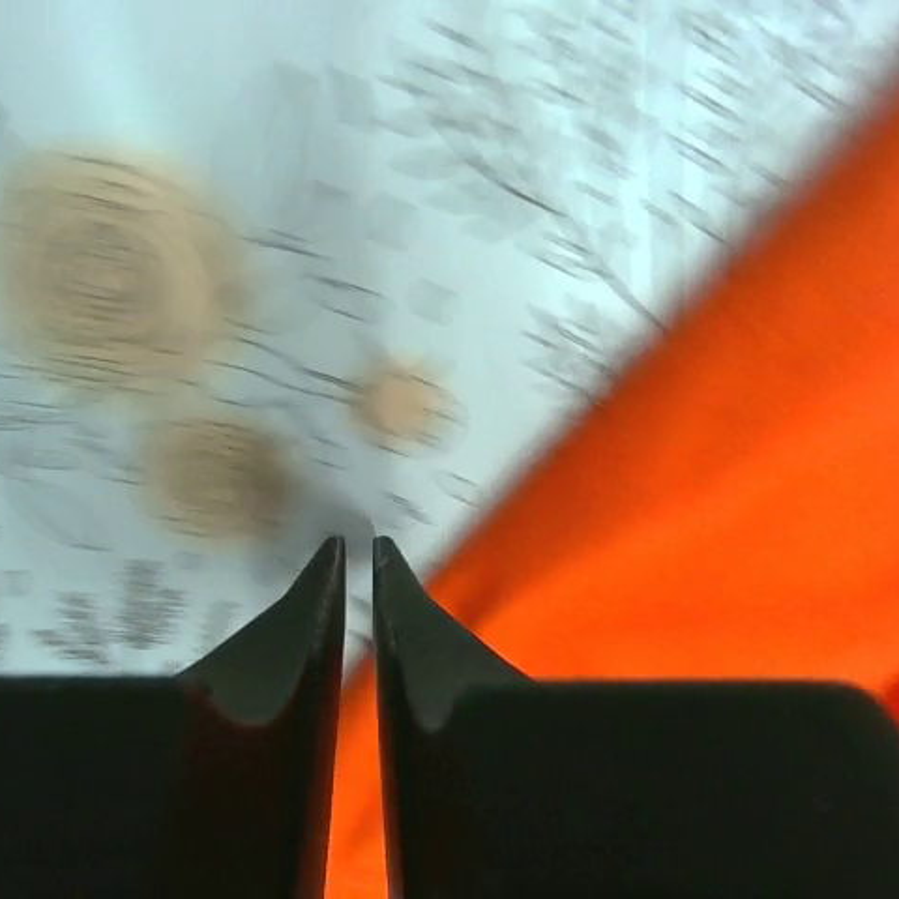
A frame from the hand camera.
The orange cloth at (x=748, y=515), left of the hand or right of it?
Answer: right
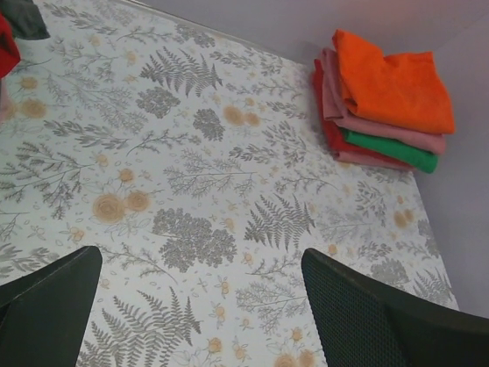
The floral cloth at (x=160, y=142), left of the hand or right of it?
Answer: left
